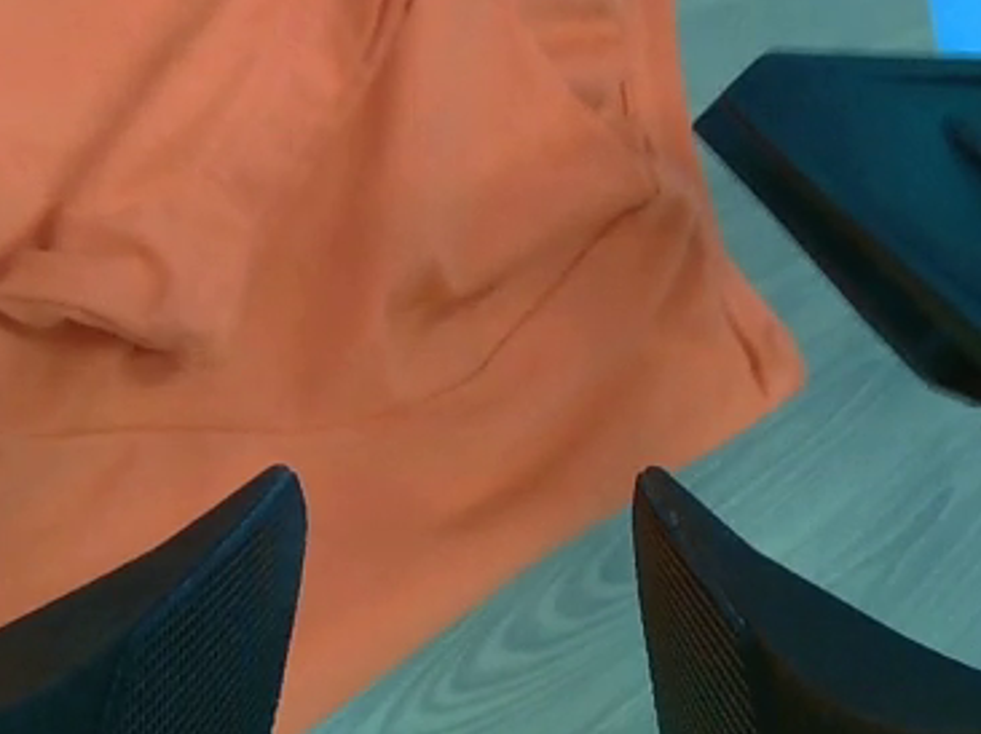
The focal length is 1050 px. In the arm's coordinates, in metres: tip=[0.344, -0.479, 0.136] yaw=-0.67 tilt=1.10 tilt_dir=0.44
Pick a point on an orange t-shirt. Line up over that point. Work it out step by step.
Orange t-shirt: at (113, 159)
Spot straight below the gripper: (174, 469)
Gap right in the picture: about -0.016 m
Gap up in the picture: about 0.062 m
Picture right, in the arm's axes = (cos(yaw), sin(yaw)) = (cos(-0.67), sin(-0.67)) = (0.784, -0.621)
Picture up, in the arm's axes = (-sin(yaw), cos(yaw)) = (0.621, 0.784)
Move = gap right * picture right + gap up * picture up = -0.016 * (0.784, -0.621) + 0.062 * (0.621, 0.784) = (0.026, 0.059) m
Goal = tip + move = (0.344, -0.479) + (0.026, 0.059) = (0.370, -0.420) m
Distance to move = sqrt(0.026^2 + 0.059^2) = 0.064 m
Lined up to begin with (within 0.02 m)? 0.064 >= 0.02, so no
